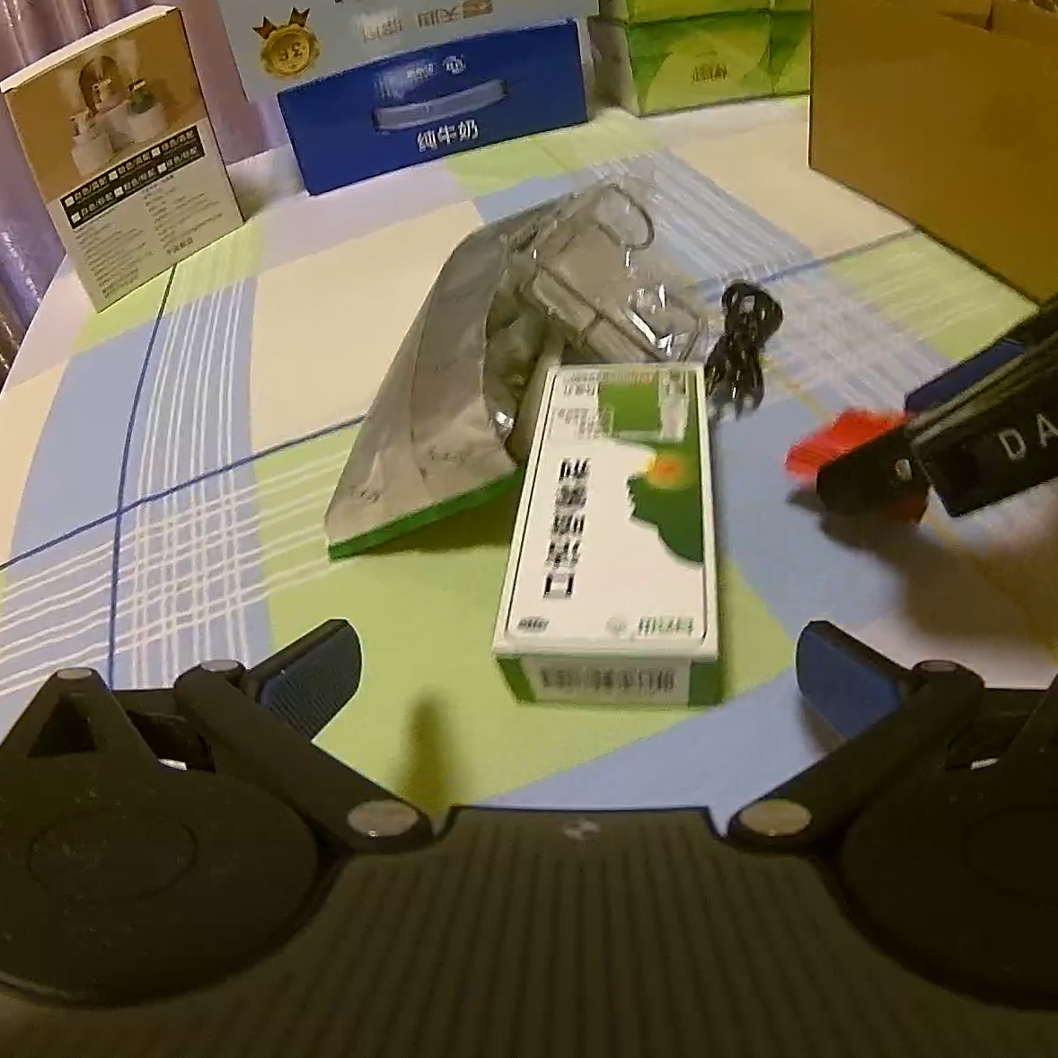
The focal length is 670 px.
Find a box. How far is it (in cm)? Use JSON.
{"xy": [608, 597], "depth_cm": 16.6}
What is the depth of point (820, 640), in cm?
12.4
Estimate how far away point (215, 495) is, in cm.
25.1
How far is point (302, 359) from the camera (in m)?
0.31
